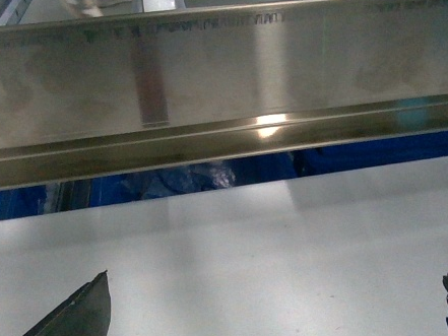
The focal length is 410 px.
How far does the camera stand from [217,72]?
0.234 meters

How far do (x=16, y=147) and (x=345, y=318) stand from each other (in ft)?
0.796

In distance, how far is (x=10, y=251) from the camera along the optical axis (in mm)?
325

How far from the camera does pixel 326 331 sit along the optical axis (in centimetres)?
27.4

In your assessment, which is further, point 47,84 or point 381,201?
point 381,201

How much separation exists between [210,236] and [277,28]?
0.172 meters

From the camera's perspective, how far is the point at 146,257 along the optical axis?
0.318 m

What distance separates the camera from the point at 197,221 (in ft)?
1.119

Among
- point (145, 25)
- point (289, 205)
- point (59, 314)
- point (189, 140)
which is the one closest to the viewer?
point (59, 314)

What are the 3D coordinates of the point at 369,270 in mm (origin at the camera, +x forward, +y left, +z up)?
(306, -112, -79)

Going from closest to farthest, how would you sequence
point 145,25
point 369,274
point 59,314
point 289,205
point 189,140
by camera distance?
point 59,314
point 145,25
point 189,140
point 369,274
point 289,205

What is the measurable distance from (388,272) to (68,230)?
0.256m

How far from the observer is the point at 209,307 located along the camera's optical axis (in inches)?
11.33

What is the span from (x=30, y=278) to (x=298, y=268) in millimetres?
203

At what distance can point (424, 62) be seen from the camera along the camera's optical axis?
251 mm

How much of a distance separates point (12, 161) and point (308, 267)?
21.7cm

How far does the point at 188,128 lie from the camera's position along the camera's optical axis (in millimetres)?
257

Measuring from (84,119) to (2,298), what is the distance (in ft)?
0.528

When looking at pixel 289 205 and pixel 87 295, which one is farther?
pixel 289 205

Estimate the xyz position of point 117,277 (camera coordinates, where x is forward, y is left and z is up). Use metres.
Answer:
(0.306, 0.080, -0.083)

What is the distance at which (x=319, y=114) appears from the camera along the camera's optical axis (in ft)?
0.890

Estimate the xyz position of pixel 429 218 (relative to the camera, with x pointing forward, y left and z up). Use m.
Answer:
(0.339, -0.173, -0.042)

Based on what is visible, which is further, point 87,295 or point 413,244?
point 413,244
